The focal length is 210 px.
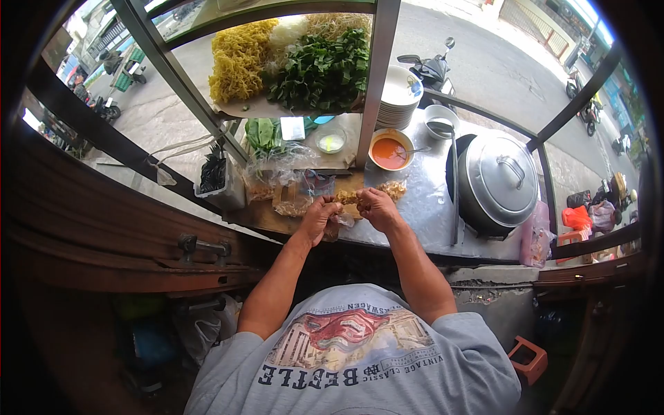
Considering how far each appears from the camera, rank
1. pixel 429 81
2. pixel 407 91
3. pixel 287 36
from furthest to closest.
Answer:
pixel 429 81 → pixel 407 91 → pixel 287 36

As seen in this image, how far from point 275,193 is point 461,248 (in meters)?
0.63

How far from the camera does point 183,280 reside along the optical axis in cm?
28.9

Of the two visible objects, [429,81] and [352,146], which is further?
[429,81]

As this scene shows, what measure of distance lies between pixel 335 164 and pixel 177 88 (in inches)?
19.65

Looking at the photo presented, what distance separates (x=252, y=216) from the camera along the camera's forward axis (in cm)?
64.7

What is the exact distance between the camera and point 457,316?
0.945 ft

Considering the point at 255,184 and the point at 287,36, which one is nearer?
the point at 287,36

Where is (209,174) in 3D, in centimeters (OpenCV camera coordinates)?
(-32.3, -7.4, 50.3)

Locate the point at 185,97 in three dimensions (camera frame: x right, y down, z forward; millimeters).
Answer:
(-292, -211, 318)

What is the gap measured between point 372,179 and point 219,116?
0.50 meters

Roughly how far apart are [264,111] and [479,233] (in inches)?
28.87

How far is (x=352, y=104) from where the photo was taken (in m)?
0.39

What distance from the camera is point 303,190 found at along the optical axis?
25.29 inches

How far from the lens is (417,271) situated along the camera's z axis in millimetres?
400

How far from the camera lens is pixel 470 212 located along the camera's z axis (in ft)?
1.90

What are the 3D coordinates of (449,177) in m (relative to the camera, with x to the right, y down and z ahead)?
(0.399, -0.083, 0.628)

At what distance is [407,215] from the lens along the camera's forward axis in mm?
631

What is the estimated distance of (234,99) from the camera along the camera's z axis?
42.8cm

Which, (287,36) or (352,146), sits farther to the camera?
(352,146)

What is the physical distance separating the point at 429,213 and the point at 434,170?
157 millimetres

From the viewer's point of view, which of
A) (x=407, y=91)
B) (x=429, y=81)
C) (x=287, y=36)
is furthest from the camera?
(x=429, y=81)

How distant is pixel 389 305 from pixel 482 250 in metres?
0.43
